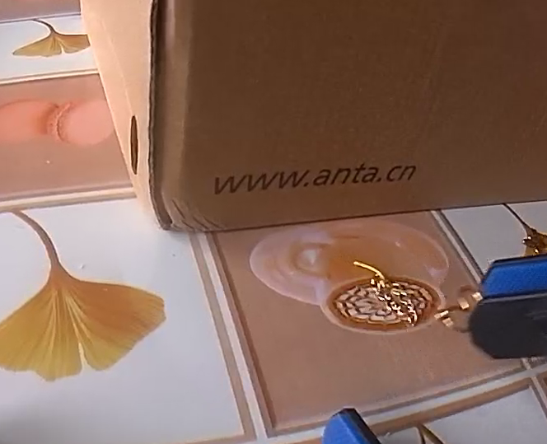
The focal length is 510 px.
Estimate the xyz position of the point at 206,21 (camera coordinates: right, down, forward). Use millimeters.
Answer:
(-14, -48, 115)

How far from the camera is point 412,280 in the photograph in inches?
6.82

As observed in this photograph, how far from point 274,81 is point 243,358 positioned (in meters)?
0.075

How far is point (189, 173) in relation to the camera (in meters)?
0.145

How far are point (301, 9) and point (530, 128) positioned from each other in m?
0.121

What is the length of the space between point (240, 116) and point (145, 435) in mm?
87

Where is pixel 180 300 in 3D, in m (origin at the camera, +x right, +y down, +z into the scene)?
(-0.027, 0.023, 0.145)

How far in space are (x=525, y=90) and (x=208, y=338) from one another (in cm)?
14.7

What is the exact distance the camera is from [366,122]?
0.514ft

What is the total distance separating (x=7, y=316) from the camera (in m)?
0.127

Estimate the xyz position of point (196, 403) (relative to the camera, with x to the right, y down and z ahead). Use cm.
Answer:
(-1.8, 4.6, 12.2)

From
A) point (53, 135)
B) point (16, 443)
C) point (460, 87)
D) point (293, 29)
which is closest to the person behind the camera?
point (16, 443)

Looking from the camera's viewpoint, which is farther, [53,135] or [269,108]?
[53,135]

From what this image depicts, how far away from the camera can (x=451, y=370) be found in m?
0.148

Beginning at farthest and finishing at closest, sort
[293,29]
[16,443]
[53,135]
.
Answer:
[53,135], [293,29], [16,443]

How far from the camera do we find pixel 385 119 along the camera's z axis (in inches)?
6.25

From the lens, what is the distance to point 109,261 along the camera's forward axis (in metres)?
0.151

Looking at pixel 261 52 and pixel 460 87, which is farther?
pixel 460 87

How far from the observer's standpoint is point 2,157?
180mm

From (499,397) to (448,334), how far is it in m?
0.027

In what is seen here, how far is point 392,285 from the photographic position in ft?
0.556

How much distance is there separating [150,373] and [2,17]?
0.959 ft

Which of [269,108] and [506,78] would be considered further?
[506,78]
